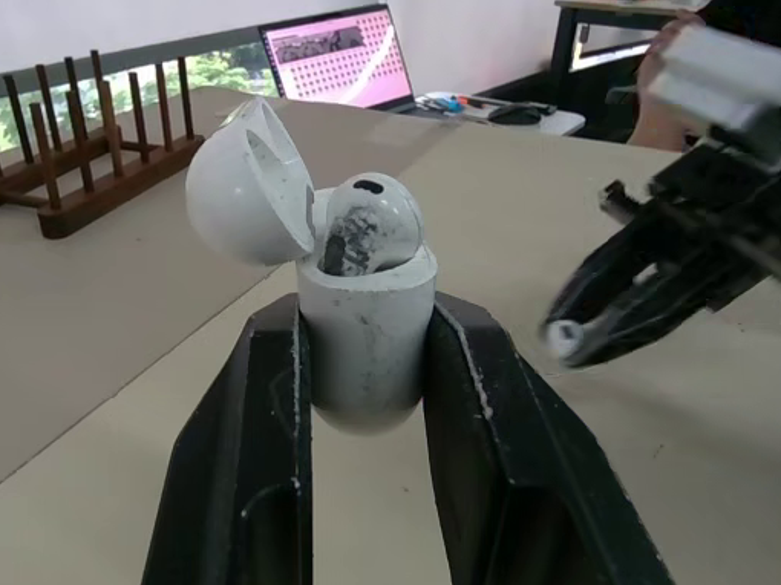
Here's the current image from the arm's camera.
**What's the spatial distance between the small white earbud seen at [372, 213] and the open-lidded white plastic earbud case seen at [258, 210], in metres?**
about 0.016 m

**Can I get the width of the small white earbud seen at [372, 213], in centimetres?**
about 1.3 cm

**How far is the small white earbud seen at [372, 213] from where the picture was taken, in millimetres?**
about 84 mm

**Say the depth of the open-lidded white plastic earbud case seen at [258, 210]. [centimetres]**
about 7.8 cm

